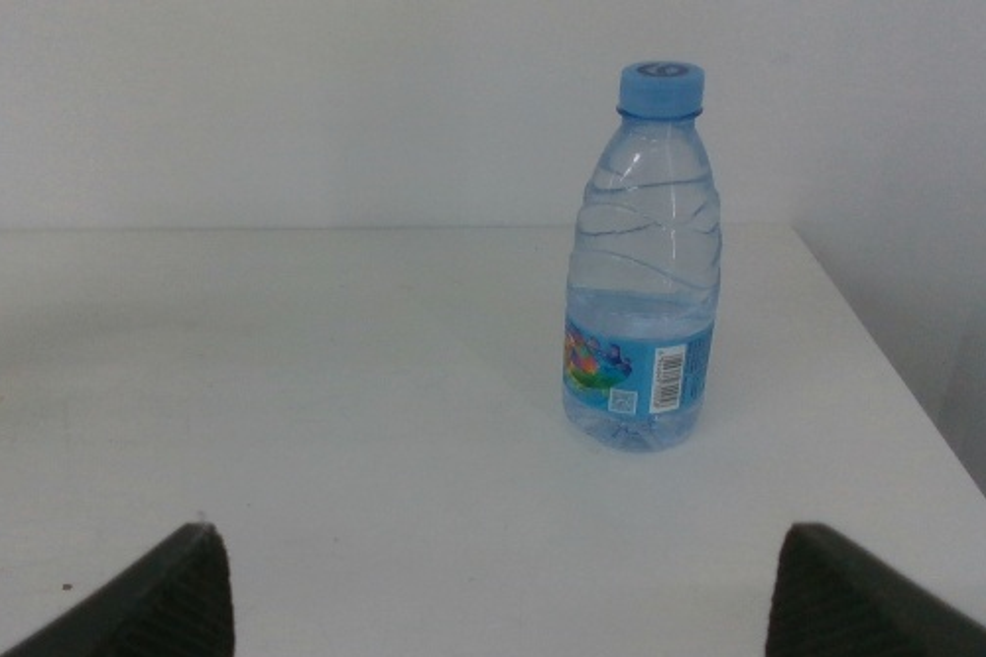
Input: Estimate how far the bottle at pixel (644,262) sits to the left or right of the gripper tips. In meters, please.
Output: 0.070 right
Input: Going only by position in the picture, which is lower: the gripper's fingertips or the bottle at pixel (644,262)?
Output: the gripper's fingertips
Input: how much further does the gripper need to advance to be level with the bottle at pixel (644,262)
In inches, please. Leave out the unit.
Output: 9.8
